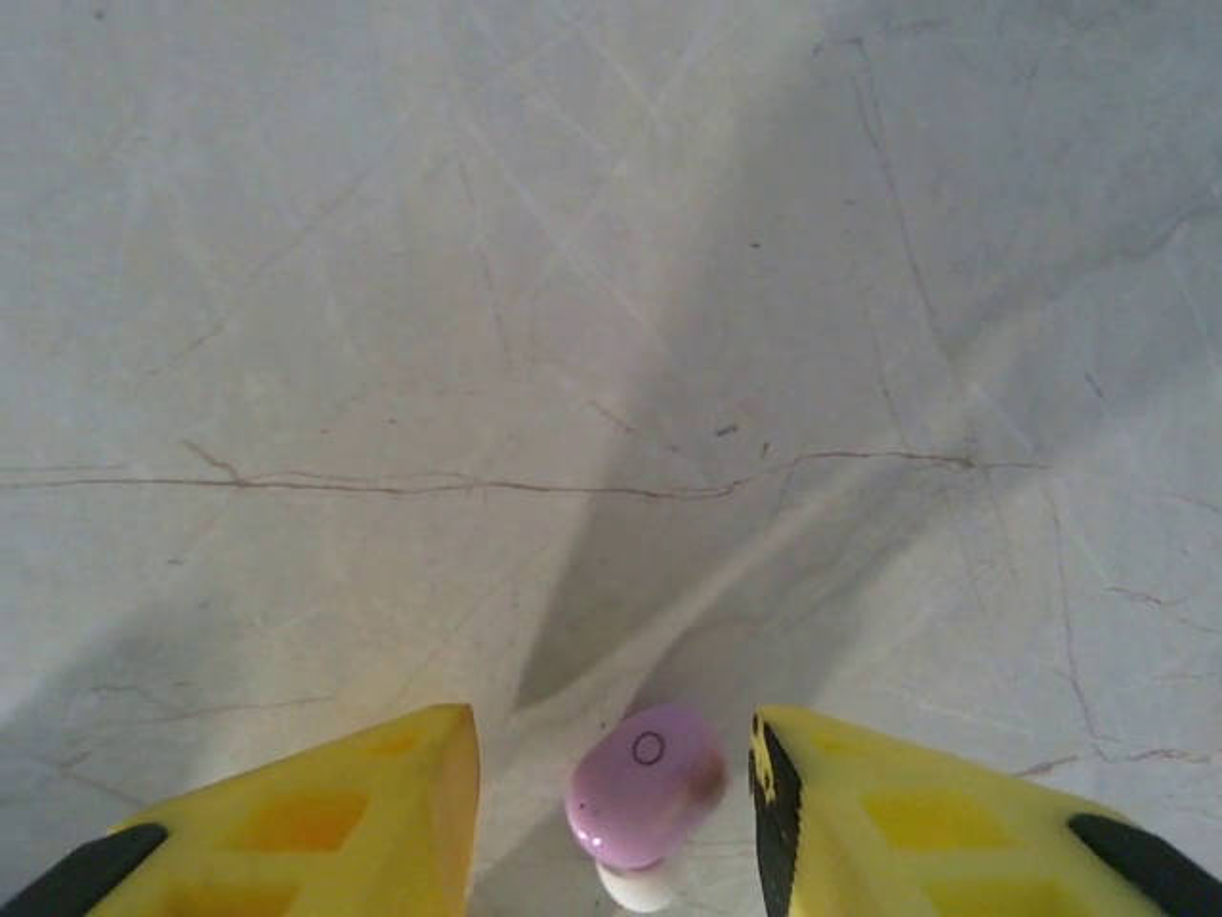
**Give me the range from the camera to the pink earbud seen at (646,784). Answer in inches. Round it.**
Estimated at 4 in.

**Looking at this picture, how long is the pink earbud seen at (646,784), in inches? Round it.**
Roughly 1 in at its longest.

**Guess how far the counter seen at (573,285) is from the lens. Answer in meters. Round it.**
Its depth is about 0.09 m.

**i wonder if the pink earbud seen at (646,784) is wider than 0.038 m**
no

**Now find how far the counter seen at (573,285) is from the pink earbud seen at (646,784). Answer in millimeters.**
They're about 61 mm apart.

